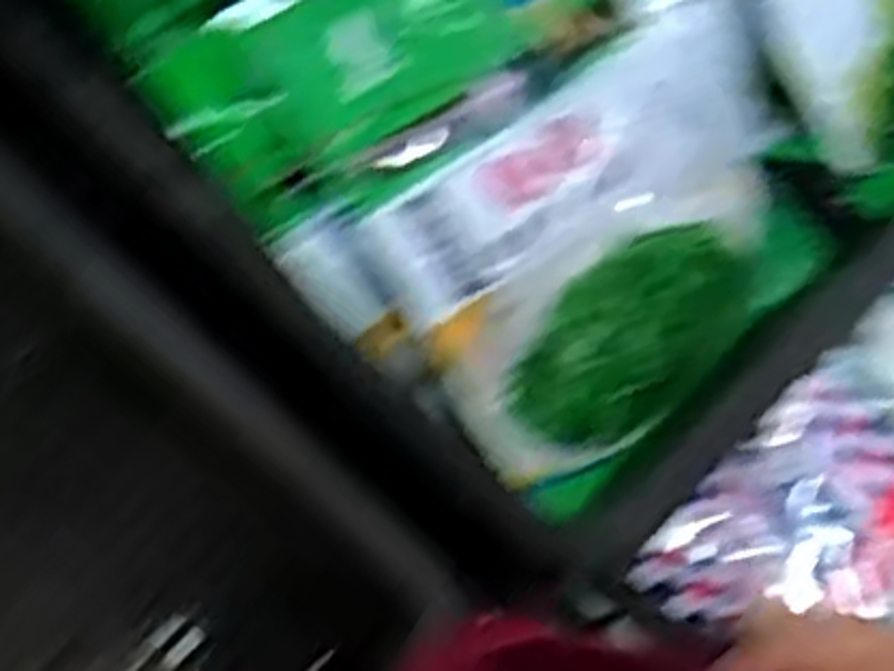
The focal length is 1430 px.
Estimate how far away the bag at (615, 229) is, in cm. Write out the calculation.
Opposite edges: (425, 360), (766, 121)
Real size: about 17.6 cm
Apparent size = sqrt((766 - 425)^2 + (360 - 121)^2) = 416 px
Depth = focal length * real size / apparent size = 1430 * 17.6 / 416 = 60.5 cm
